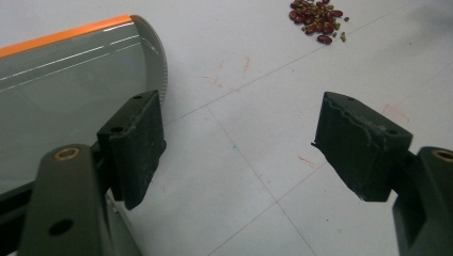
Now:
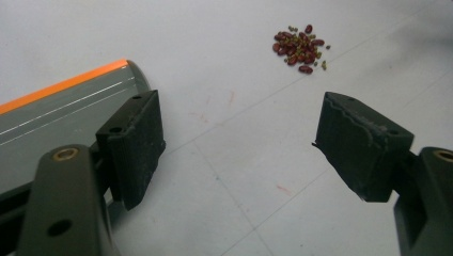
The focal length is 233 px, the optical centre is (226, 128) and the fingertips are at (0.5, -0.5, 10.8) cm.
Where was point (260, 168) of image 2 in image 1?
[280, 137]
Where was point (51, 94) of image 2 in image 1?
[44, 45]
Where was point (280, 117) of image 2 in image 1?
[299, 87]
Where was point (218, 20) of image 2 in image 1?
out of view
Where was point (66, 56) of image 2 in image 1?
[59, 6]
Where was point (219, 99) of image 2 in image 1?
[234, 64]
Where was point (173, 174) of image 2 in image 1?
[185, 140]
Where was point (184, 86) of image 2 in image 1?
[195, 48]
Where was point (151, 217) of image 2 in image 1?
[160, 185]
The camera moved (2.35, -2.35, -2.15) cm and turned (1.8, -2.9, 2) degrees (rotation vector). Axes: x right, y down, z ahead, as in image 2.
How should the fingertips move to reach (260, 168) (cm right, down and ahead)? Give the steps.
Same point in image 1: (280, 137)
Lens distortion: small
With the camera's turn undone = (280, 137) rotated by (-1.8, 2.9, -2) degrees = (293, 142)
Parallax in x = 293 - 260 = 33 px
Pixels from centre = 293 - 226 = 67 px
Depth = (focal length × move right - pixels from centre × move ahead) / parallax = (233 × 2.35 - 67 × (-2.15)) / 33 = (547.55 - (-144.05)) / 33 = 691.6 / 33 = 21.0 cm
Right of the camera = (x - centre x) × depth / focal length = (260 - 226) × 21.0 / 233 = 3.1 cm
Down from the camera = (y - centre y) × depth / focal length = (168 - 128) × 21.0 / 233 = 3.6 cm
From the fingertips = (right, down, depth) - fingertips = (3.1, 3.6, 21.0) - (0.5, -0.5, 10.8) = (2.6, 4.1, 10.2) cm
Between the fingers? no
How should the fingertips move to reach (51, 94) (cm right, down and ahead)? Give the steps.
Same point in image 1: (44, 45)
Lens distortion: small
With the camera's turn undone = (44, 45) rotated by (-1.8, 2.9, -2) degrees = (61, 62)
Parallax in y = 62 - 94 = -32 px
Pixels from centre = 62 - 128 = -66 px
Depth = (focal length × move down - pixels from centre × move ahead) / parallax = (233 × (-2.35) - (-66) × (-2.15)) / (-32) = (-547.55 - 141.9) / (-32) = -689.45 / (-32) = 21.5 cm
Right of the camera ≈ -16.3 cm
Down from the camera ≈ -3.2 cm
From the fingertips = (right, down, depth) - fingertips = (-16.3, -3.2, 21.5) - (0.5, -0.5, 10.8) = (-16.8, -2.7, 10.7) cm
Between the fingers? no
